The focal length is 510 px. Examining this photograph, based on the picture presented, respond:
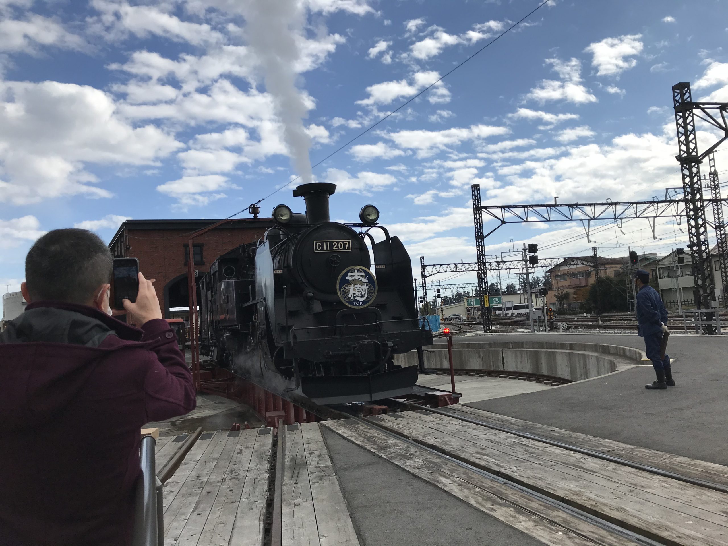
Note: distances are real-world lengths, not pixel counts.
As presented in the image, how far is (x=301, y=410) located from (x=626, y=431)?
4406 mm

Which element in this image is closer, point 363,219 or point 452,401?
point 452,401

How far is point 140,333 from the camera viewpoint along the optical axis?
1.62 meters

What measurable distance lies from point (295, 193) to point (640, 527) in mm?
7672

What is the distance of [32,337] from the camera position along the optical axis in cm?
141

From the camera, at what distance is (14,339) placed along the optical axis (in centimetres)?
144

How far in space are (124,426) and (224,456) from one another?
377 centimetres

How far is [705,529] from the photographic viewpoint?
2.82 m

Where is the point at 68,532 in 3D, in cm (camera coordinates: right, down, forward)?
(-81, 71, 140)

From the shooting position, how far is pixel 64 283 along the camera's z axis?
1.52m

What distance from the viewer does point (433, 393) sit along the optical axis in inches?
303

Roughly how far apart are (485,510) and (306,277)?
5728mm

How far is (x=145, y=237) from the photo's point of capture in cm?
2984

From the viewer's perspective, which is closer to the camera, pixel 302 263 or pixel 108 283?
pixel 108 283

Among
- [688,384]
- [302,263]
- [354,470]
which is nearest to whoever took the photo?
[354,470]

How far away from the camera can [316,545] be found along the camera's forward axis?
292 centimetres

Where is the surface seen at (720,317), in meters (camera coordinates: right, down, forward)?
(15.44, 1.93, 22.16)

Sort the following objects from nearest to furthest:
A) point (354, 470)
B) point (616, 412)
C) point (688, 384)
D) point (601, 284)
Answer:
point (354, 470) < point (616, 412) < point (688, 384) < point (601, 284)

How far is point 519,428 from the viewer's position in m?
5.39

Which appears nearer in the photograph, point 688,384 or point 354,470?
point 354,470

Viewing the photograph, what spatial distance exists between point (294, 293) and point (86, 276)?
23.3 ft

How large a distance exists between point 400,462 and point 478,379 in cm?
1029

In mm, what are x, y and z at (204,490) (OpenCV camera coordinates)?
(-1236, 1681, 3957)
